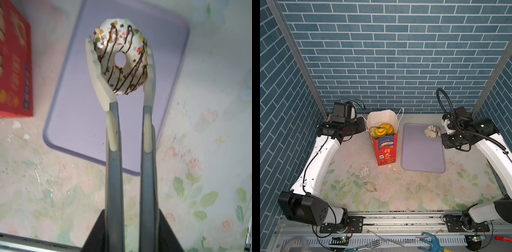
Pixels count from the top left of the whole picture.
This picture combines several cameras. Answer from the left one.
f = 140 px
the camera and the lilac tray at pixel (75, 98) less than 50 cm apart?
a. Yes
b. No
a.

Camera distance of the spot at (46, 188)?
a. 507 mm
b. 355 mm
b.

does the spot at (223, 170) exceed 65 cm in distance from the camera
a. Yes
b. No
b.

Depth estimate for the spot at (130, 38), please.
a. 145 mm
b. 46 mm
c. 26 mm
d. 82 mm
a.

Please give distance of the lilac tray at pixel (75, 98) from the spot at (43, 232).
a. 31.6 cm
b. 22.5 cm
a.

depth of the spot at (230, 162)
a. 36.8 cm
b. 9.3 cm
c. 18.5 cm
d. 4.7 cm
a.

